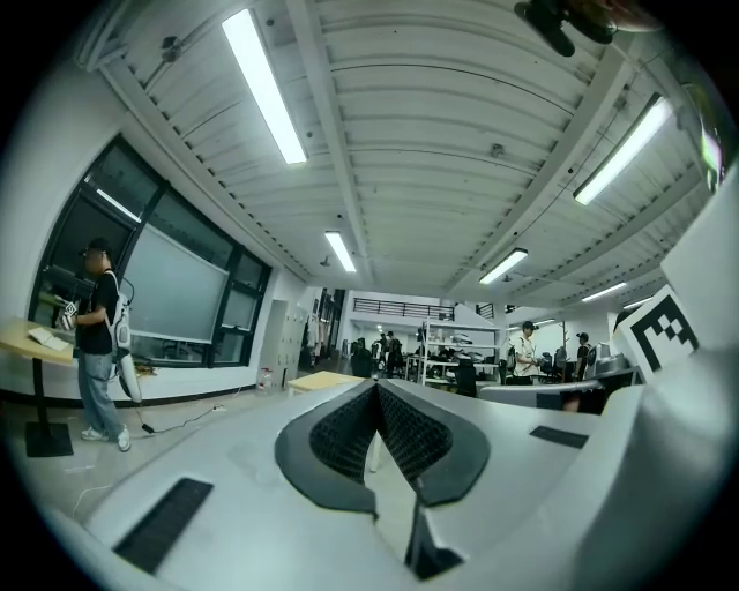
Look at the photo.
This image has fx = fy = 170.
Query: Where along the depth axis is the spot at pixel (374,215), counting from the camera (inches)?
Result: 85.2 in
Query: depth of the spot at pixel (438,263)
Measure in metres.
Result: 3.109 m
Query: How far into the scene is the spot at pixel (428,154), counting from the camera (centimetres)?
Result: 126.1 cm
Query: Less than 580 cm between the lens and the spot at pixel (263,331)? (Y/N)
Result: Y
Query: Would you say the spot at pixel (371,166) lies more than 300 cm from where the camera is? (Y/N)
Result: N
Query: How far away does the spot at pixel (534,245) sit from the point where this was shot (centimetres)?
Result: 201.4 cm
